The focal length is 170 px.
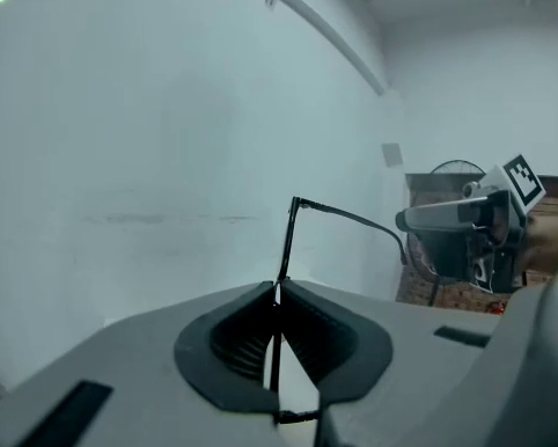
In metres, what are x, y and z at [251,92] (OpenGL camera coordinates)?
(-0.094, 0.452, -0.496)

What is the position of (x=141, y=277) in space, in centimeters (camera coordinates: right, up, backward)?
(-36.9, -15.9, -40.3)

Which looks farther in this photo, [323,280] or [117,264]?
[323,280]

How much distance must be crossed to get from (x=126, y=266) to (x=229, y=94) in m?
0.592

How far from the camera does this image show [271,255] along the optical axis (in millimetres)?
678

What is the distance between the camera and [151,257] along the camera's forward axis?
1.353ft

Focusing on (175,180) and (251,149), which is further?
(251,149)

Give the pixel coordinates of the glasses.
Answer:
(349,215)

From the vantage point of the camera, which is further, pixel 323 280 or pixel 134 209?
pixel 323 280

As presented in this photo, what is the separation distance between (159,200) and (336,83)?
1.062 meters

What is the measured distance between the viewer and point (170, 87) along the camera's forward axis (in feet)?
1.116

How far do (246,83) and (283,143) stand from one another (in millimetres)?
256

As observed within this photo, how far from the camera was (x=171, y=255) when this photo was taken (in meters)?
0.448

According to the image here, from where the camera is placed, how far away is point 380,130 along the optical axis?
1.261 metres

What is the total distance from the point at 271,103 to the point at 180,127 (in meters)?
0.352

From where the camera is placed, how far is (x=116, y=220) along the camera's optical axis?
13.43 inches

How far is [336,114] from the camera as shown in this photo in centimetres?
81.5

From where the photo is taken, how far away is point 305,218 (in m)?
0.769
